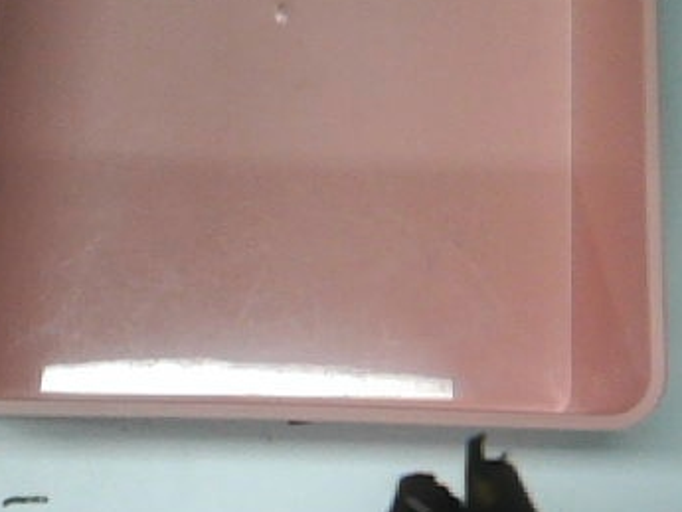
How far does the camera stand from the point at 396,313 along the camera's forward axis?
34.8cm

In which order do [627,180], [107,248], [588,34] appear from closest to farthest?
1. [627,180]
2. [588,34]
3. [107,248]

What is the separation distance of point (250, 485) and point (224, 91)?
146mm

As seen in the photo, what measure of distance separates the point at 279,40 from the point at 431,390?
0.14 m

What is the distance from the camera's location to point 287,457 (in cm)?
34.3

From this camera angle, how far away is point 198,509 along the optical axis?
0.34 m

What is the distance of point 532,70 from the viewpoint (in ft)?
1.20

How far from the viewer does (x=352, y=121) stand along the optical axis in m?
0.37

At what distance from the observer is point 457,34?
1.223 ft

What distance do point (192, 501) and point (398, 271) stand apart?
0.11m

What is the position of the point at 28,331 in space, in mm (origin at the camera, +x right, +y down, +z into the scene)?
(-110, 27, 359)

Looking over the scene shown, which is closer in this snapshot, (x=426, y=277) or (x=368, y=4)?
(x=426, y=277)

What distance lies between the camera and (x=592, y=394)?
31.4 centimetres

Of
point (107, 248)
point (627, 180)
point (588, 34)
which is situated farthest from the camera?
point (107, 248)

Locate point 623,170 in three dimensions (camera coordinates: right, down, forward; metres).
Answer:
(0.083, -0.025, 0.280)

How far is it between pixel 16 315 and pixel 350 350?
4.69 inches

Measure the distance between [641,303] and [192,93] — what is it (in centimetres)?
19.8

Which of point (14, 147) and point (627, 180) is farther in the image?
point (14, 147)

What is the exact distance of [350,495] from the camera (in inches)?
13.31

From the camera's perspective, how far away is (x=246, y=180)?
366mm

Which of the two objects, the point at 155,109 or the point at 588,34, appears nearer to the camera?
the point at 588,34

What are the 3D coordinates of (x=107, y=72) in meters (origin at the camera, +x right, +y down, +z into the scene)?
(-0.087, -0.069, 0.381)

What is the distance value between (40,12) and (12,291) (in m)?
0.11
